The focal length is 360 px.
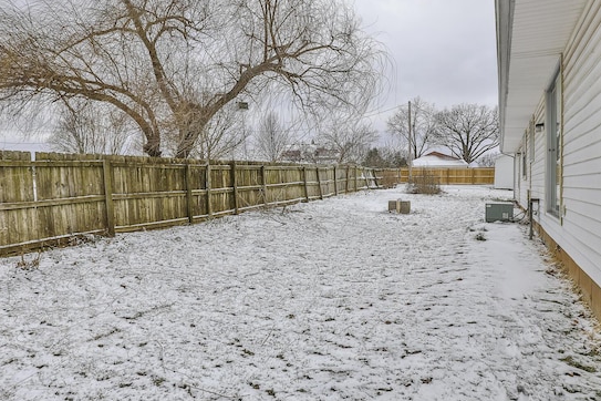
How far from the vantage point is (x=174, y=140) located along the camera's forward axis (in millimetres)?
7522

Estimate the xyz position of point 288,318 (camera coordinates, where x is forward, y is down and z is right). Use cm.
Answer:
(321, 103, -11)

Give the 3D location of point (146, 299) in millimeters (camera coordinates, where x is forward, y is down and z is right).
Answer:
(3605, 989, -1544)

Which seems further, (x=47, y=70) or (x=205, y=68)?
(x=205, y=68)

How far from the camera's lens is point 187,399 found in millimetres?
2037

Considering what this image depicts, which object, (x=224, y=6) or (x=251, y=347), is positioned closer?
(x=251, y=347)

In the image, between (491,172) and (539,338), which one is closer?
(539,338)

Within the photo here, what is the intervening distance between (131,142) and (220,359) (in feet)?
20.8

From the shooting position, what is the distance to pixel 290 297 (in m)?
3.79

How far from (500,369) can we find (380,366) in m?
0.70

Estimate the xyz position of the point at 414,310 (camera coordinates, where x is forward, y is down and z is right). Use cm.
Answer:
(330, 98, 102)

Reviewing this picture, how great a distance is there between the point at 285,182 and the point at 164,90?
211 inches

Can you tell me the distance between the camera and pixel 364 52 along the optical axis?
695 centimetres

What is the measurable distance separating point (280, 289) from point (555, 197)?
4534 millimetres

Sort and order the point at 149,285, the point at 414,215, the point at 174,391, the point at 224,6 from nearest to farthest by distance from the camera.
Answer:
1. the point at 174,391
2. the point at 149,285
3. the point at 224,6
4. the point at 414,215

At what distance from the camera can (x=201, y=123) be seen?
7.55 meters

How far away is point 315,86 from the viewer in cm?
734

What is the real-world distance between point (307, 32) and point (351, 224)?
14.9 feet

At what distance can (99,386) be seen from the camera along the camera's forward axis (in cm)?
215

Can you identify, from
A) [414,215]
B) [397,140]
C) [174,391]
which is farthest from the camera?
[397,140]

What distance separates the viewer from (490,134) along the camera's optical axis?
4521 cm

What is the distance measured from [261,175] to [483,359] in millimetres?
8195

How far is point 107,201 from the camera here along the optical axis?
578 cm
